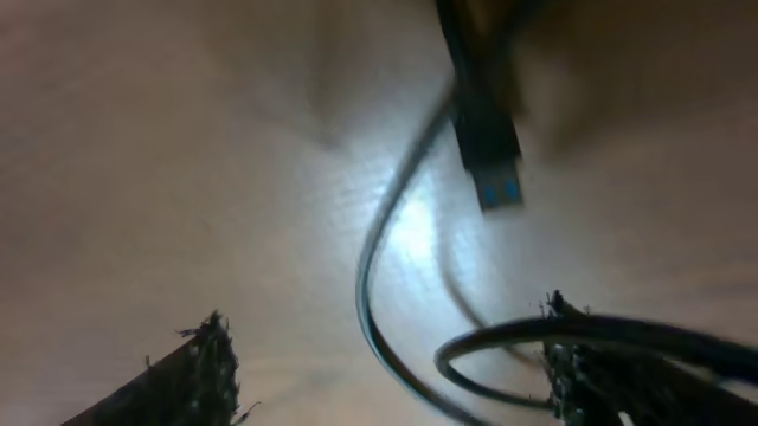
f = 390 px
The lateral correction needed for the blue insert at pixel (511, 188) is to the right.
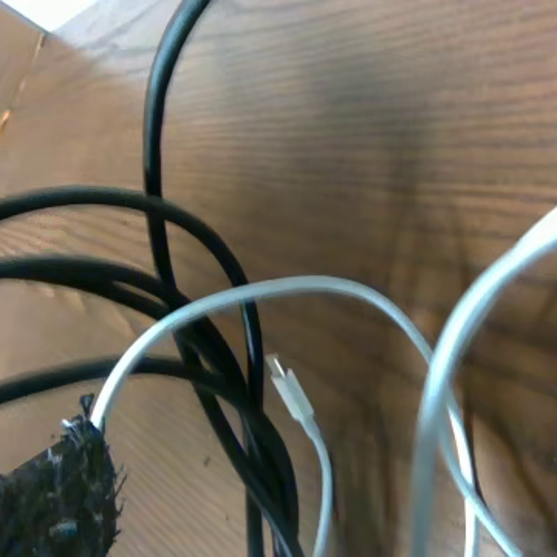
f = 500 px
The lateral correction needed for the small white plug at pixel (290, 389) is to the left.
